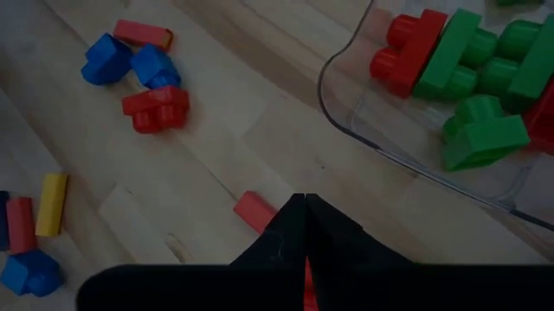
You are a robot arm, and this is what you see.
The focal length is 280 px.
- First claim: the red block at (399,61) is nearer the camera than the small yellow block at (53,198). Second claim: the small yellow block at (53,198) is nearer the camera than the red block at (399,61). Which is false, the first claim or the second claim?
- the second claim
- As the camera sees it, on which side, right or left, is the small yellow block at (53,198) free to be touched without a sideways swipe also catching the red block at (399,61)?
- left
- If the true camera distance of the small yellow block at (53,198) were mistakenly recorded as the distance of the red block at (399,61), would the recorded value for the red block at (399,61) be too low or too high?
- too high
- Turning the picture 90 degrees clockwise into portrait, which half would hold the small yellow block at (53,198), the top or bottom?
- top
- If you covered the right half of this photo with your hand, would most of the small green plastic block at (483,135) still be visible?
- no
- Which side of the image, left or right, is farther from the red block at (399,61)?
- left
